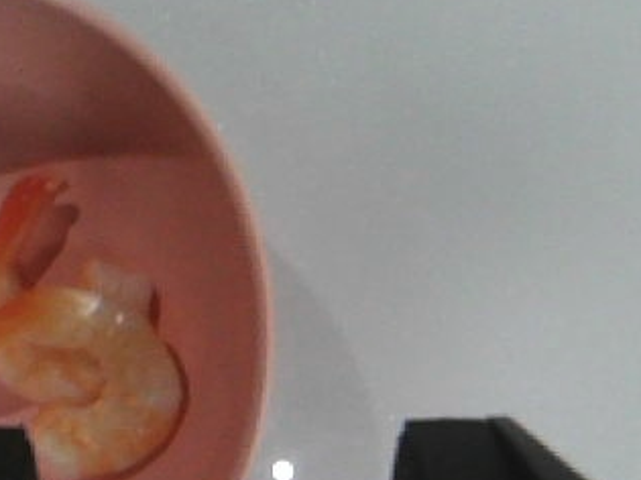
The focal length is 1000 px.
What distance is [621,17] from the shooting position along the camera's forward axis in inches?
9.26

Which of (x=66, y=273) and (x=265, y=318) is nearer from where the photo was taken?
(x=265, y=318)

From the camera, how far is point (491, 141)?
0.236 m

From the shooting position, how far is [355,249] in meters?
0.236

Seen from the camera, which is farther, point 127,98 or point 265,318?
point 127,98

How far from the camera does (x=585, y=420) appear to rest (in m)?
0.235

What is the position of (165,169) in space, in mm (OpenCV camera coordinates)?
(-32, -15, 208)

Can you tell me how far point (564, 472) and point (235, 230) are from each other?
9.5 centimetres

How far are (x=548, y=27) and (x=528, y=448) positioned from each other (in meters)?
0.150

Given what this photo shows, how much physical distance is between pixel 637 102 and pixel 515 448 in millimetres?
148

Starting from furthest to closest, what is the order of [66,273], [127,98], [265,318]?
[66,273]
[127,98]
[265,318]

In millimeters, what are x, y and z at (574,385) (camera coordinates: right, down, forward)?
(56, 33, 235)

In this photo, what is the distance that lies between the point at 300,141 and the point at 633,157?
7.4 cm

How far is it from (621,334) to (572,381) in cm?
1.5

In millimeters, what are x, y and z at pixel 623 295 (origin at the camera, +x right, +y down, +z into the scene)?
(67, 12, 235)

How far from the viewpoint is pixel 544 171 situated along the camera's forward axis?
0.773 feet

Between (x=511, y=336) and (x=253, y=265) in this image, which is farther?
(x=511, y=336)

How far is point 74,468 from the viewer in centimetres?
21.6

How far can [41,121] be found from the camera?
21.6 centimetres

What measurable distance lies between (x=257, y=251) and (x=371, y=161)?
0.222 feet

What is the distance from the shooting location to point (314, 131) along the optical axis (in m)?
0.235

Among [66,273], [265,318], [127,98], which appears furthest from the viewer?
[66,273]

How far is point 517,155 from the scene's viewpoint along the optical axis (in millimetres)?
236
